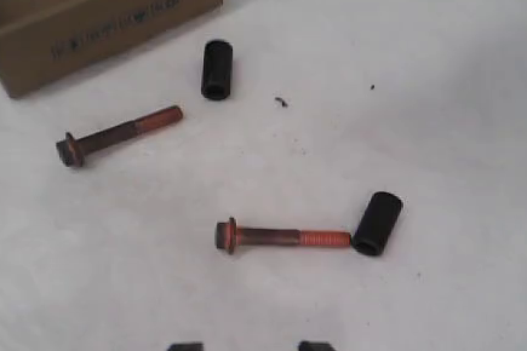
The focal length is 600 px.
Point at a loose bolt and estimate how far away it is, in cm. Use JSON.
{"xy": [286, 236], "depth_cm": 31.6}
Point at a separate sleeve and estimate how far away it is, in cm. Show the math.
Pixel: (216, 70)
Edge pixels: (215, 101), (219, 39)
Span in the image = √((219 - 215)² + (101 - 39)²) = 62 px
True span ≈ 3.8 cm
Distance = focal length × true span / span in the image = 600 × 3.8 / 62 = 36.8 cm
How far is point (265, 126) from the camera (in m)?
0.352
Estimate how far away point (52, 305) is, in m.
0.300
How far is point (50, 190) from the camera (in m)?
0.325
